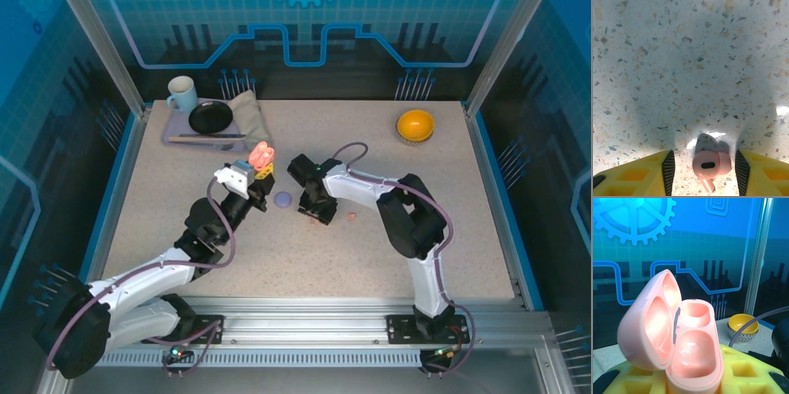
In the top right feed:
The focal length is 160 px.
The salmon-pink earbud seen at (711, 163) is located 9 millimeters from the end effector's fingertips.
